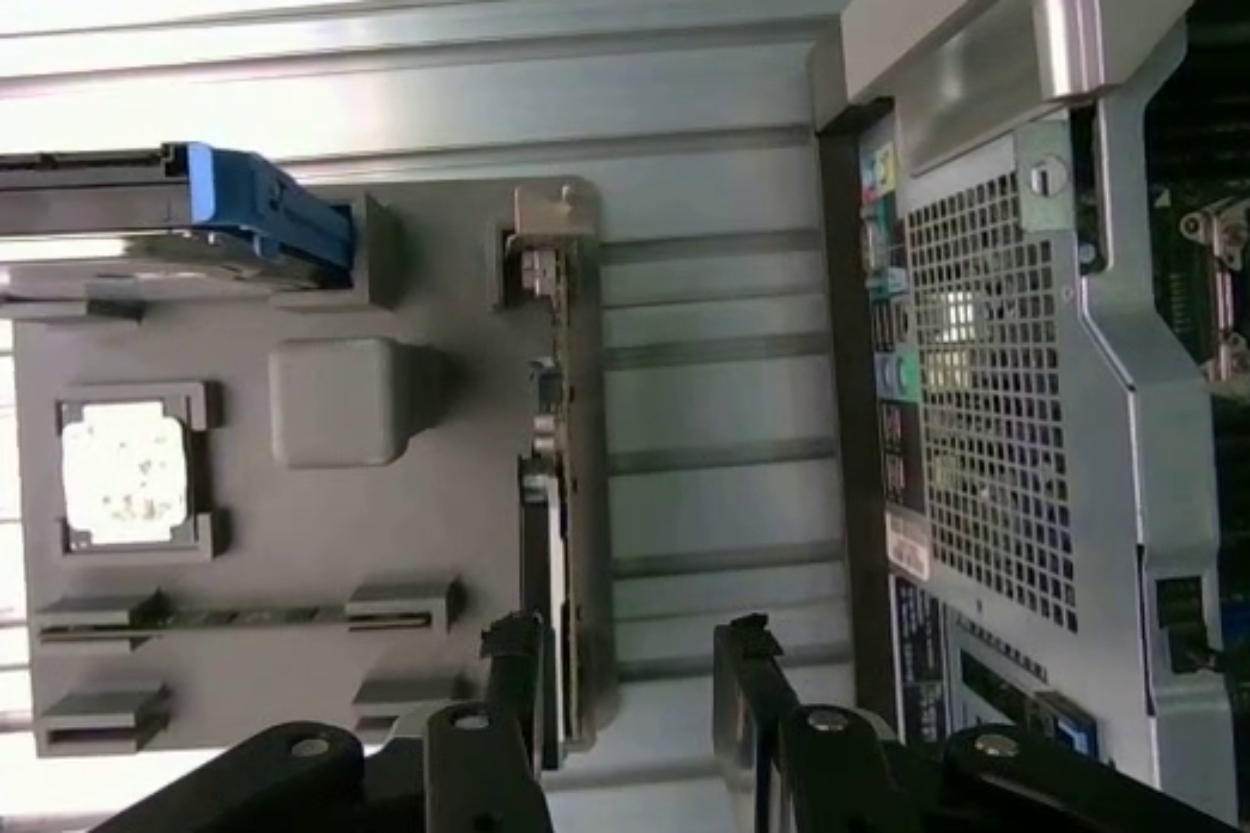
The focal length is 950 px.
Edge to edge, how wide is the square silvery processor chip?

around 4.4 centimeters

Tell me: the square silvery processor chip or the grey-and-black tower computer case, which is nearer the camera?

the grey-and-black tower computer case

